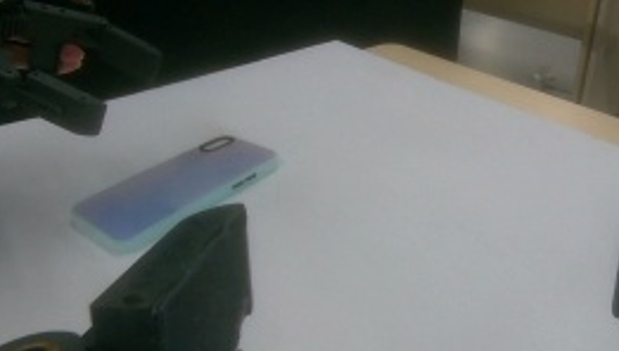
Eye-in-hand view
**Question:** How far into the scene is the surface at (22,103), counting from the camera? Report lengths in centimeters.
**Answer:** approx. 30.9 centimeters

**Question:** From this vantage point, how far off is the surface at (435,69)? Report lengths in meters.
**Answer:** approx. 0.641 meters

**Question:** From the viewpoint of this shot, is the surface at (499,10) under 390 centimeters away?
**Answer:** yep

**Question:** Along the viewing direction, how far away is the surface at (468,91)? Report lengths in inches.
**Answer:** approx. 22.8 inches

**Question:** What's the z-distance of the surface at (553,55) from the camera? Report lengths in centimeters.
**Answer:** approx. 241.1 centimeters

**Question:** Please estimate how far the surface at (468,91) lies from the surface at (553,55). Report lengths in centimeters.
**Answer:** approx. 215.3 centimeters

